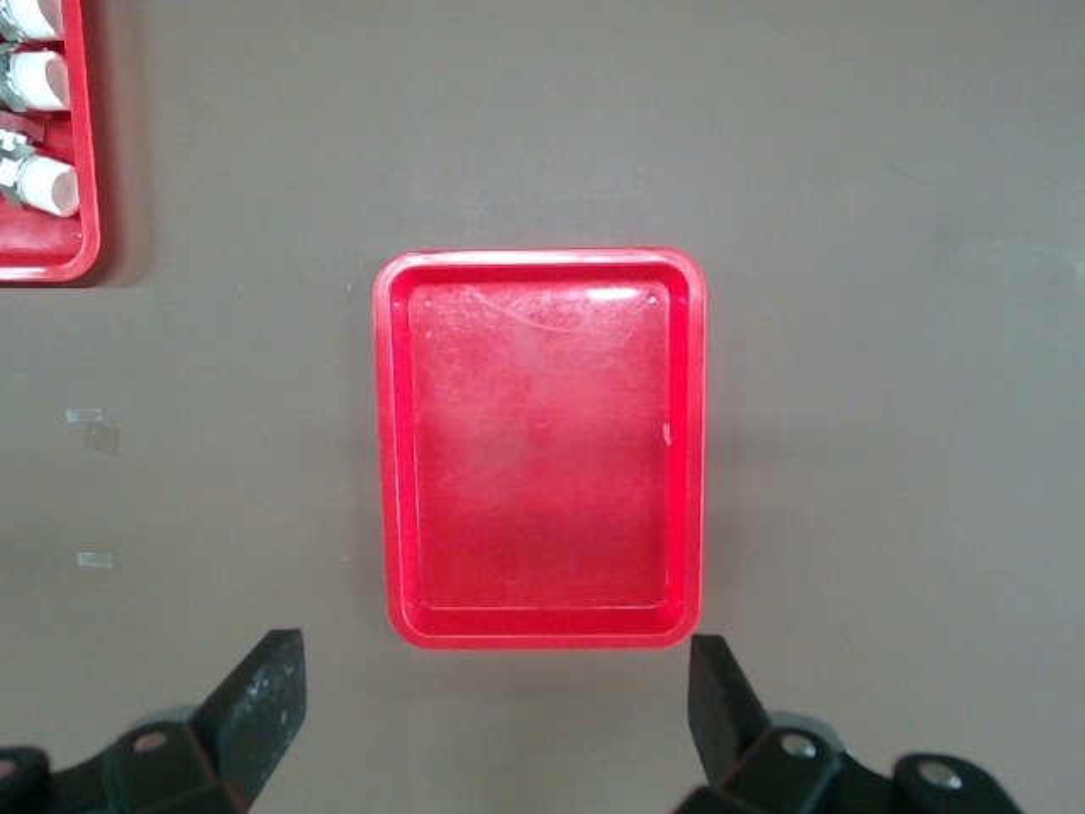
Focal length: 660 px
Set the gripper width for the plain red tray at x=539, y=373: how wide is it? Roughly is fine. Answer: roughly 10 in
